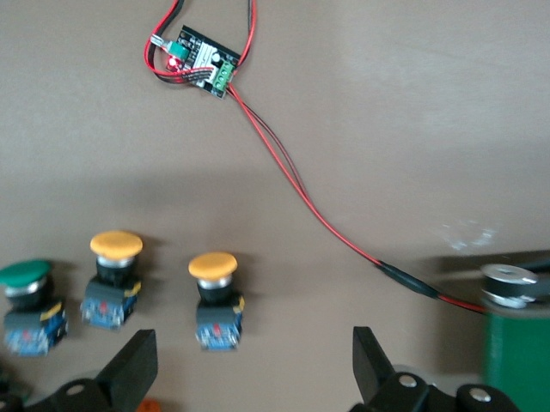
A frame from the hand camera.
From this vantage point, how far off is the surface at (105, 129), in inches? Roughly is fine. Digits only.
11
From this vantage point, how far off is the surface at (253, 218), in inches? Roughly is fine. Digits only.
11
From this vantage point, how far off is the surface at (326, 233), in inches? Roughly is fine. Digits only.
11
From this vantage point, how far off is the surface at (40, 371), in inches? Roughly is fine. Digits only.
13
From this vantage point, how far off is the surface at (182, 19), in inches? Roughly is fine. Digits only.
10
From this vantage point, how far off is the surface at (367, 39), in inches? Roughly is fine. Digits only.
10
